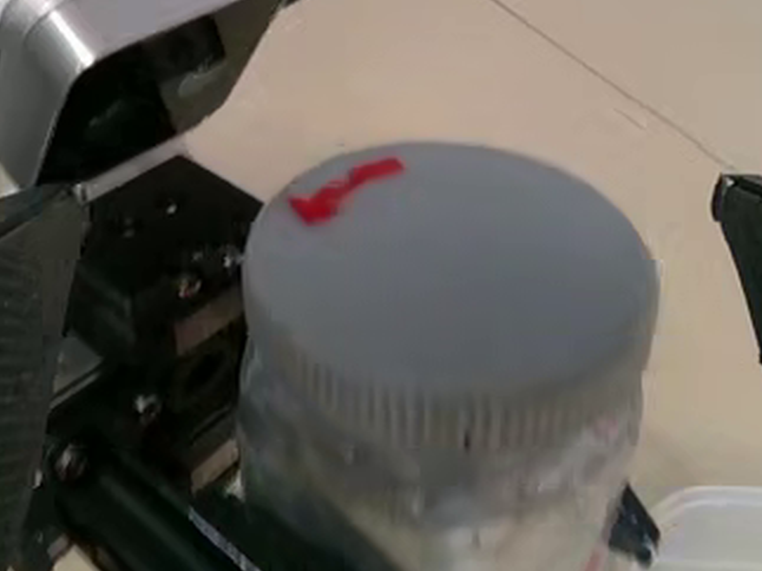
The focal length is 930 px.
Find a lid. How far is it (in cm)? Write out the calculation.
Pixel: (449, 265)
Opposite edges: (243, 284), (655, 310)
Apparent span = sqrt((655 - 243)^2 + (310 - 284)^2) = 413 px
Actual span ≈ 4.1 cm
Distance = focal length * actual span / apparent span = 930 * 4.1 / 413 = 9.2 cm
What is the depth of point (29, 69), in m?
0.12
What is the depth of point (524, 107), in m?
0.45
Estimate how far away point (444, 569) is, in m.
0.09
